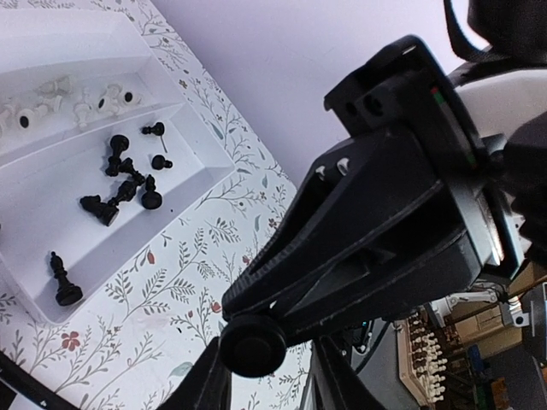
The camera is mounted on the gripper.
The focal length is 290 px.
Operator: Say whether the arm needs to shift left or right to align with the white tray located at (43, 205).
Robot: left
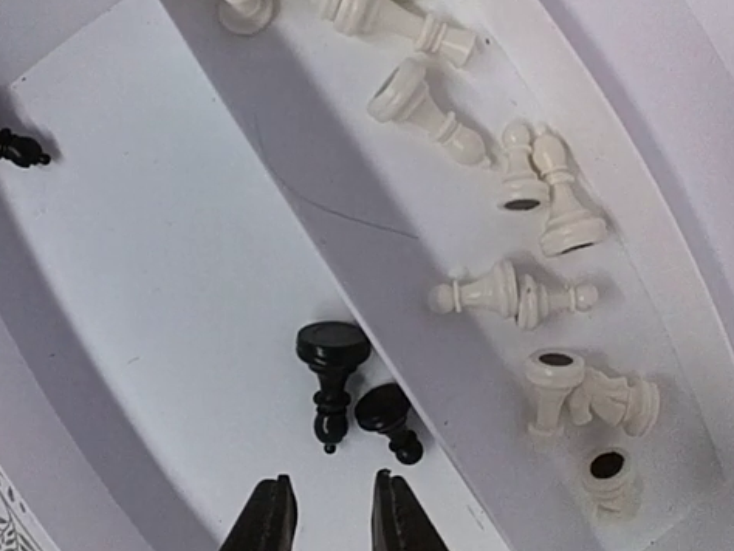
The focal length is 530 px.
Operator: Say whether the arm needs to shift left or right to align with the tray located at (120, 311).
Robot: left
